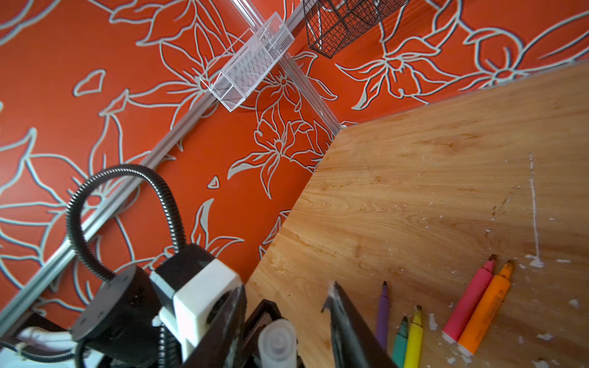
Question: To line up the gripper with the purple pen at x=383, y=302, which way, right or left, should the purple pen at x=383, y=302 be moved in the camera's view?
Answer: Left

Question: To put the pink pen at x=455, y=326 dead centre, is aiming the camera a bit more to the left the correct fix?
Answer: No

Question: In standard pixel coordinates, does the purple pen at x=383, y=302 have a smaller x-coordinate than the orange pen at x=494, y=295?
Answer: Yes

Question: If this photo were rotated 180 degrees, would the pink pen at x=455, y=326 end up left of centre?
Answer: Yes

